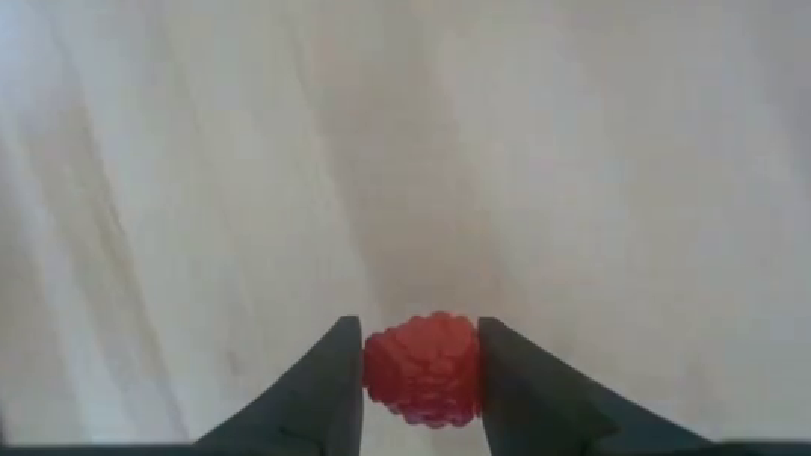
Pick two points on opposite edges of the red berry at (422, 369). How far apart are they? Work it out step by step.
True span ~ 2.0 cm
Edge pixels: (422, 316), (422, 423)
Span in the image = 423 - 316 = 107 px
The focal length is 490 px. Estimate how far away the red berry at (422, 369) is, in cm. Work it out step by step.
Distance = focal length * true span / span in the image = 490 * 2.0 / 107 = 9.2 cm
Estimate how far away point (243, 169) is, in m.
0.189
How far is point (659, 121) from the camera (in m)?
0.156
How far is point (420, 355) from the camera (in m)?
0.089
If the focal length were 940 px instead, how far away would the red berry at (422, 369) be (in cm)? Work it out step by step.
Distance = focal length * true span / span in the image = 940 * 2.0 / 107 = 17.6 cm
